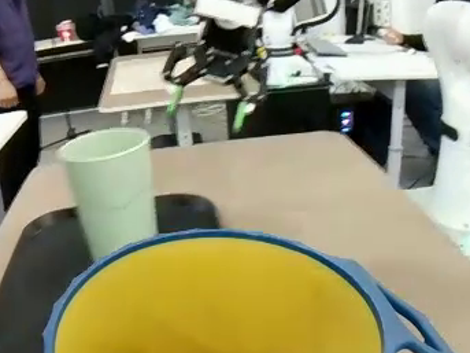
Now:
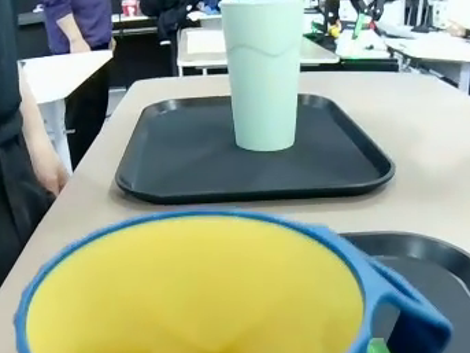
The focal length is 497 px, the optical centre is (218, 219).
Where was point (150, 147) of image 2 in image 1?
[18, 295]
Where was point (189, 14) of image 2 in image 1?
[124, 35]
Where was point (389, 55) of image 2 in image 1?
[319, 78]
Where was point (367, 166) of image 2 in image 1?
hidden
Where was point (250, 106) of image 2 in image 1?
[105, 256]
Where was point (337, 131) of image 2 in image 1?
hidden
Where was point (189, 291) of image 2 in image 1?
out of view
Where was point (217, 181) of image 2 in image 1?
hidden
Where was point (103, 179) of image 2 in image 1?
out of view
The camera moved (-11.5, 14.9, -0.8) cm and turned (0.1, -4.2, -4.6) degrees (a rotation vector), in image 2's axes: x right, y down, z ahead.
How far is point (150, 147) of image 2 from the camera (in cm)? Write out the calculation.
Same point in image 1: (18, 295)
Lens distortion: too large to triangulate
Estimated depth ≈ 54.8 cm
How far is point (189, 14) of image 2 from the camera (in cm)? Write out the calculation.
Same point in image 1: (124, 35)
Lens distortion: too large to triangulate
Estimated depth ≈ 358.6 cm
